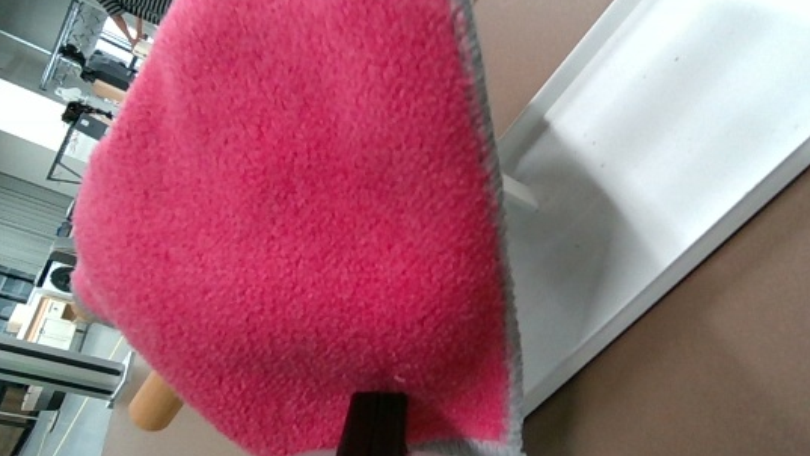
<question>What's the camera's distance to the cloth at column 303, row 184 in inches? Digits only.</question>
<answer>5.7</answer>
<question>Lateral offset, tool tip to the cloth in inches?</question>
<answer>0.7 left</answer>
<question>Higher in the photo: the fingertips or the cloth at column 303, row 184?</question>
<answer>the cloth at column 303, row 184</answer>
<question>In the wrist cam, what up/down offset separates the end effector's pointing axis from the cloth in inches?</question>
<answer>2.7 up</answer>
